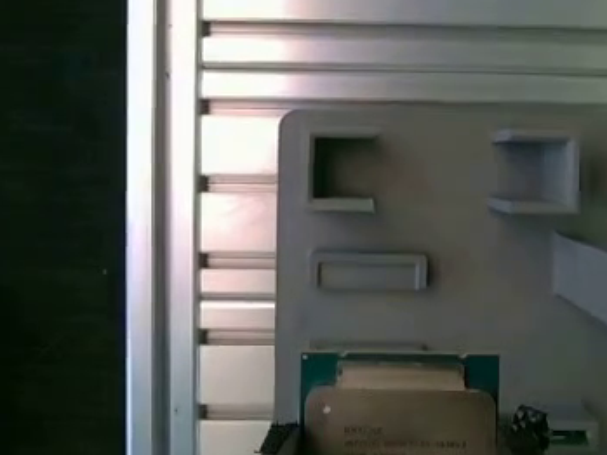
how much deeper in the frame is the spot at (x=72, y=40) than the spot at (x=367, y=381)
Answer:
0.999 m
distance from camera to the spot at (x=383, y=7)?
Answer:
0.343 m
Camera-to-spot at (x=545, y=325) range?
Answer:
0.351 m
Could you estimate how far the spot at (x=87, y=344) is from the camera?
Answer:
1.212 m
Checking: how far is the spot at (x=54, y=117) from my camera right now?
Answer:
1.176 m
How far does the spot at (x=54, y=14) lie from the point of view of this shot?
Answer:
1.157 m
